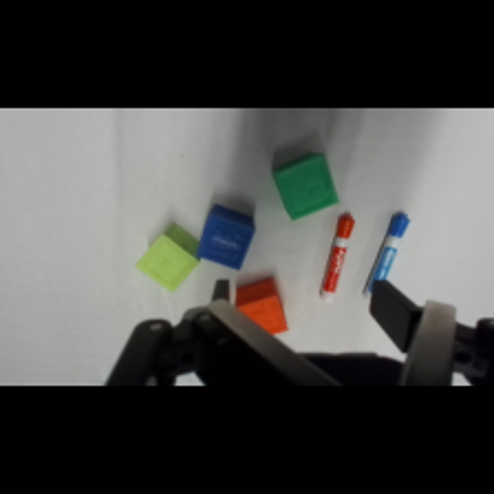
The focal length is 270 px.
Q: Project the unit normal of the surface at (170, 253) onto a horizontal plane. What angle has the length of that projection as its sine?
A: 1°
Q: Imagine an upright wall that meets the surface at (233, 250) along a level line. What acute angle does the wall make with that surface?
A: 86°
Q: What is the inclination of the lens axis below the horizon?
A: 71°
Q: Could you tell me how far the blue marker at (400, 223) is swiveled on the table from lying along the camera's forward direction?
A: 17°
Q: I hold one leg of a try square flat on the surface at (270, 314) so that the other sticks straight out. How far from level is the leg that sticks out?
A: 87°
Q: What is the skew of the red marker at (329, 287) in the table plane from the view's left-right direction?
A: 83°
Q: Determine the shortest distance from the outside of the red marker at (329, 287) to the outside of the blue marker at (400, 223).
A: 3.9cm
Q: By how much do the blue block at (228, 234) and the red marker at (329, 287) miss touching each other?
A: 11.3cm
